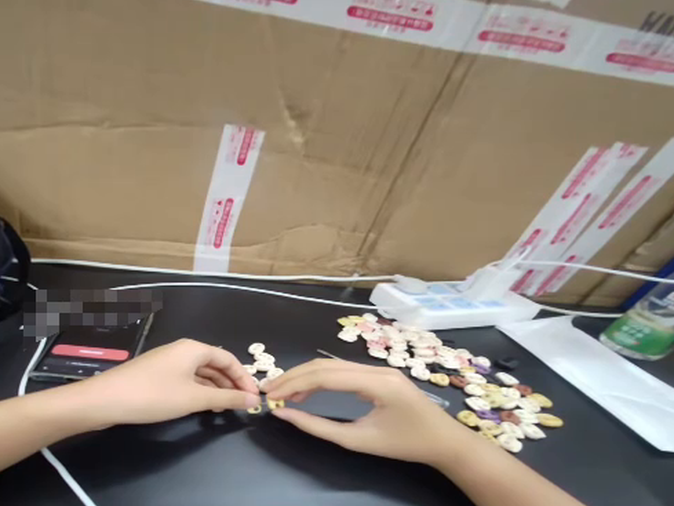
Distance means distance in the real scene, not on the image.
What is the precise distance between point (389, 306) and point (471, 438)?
28.3cm

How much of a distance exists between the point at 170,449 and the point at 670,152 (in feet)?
2.289

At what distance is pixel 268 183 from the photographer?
1.782 feet

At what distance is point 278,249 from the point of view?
579mm

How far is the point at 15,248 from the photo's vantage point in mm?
411

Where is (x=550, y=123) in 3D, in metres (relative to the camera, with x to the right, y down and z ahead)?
(0.210, -0.168, 0.591)

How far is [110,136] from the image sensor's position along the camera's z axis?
0.460 meters

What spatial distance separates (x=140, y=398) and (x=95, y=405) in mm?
25

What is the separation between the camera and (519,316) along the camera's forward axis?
2.034 ft

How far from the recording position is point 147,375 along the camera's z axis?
0.743 ft

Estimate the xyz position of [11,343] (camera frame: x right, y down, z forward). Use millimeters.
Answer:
(-278, 97, 313)

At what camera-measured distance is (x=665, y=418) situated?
0.461 meters

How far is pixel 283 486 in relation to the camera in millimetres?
271

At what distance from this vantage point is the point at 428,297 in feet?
1.836

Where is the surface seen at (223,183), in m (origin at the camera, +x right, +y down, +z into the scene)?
(-0.133, -0.105, 0.523)

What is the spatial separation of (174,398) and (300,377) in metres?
0.092
